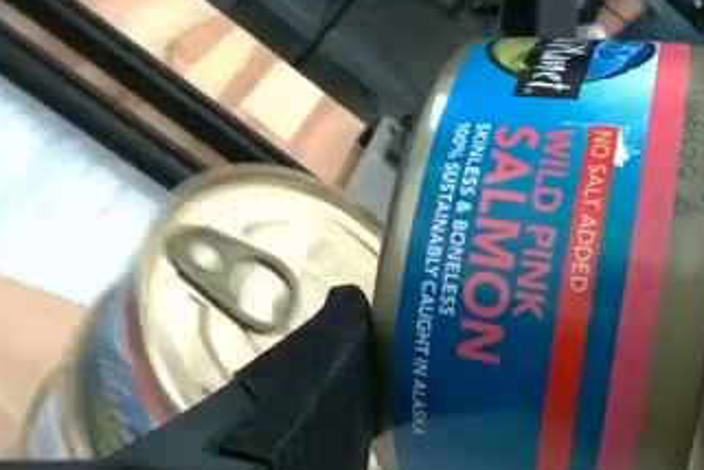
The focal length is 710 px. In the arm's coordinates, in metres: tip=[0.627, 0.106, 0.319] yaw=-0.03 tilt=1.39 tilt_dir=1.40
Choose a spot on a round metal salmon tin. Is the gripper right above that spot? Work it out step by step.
Round metal salmon tin: pixel (569, 293)
Where the gripper would land: (519, 324)
Error right in the image ≈ -0.010 m, ignoring height (the point only appears right of the landing spot because of the viewpoint)
Error up in the image ≈ -0.017 m, ignoring height (the point only appears above the landing spot because of the viewpoint)
Image right, in the arm's axes = (cos(yaw), sin(yaw)) = (cos(-0.03), sin(-0.03)) = (1.000, -0.030)
Image up, in the arm's axes = (-sin(yaw), cos(yaw)) = (0.030, 1.000)
Move = error right * image right + error up * image up = -0.010 * (1.000, -0.030) + (-0.017) * (0.030, 1.000) = (-0.011, -0.017) m
Goal = tip + move = (0.627, 0.106) + (-0.011, -0.017) = (0.616, 0.089) m
Length of the move = sqrt((-0.011)^2 + (-0.017)^2) = 0.02025 m
Lined up (within 0.02 m)? 0.02025 >= 0.02, so no
